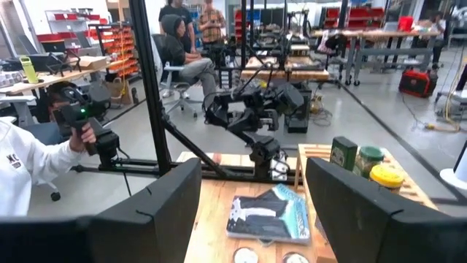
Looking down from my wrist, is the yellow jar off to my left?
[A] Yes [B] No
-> B
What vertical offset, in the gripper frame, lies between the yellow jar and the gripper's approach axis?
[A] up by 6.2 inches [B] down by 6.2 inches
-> B
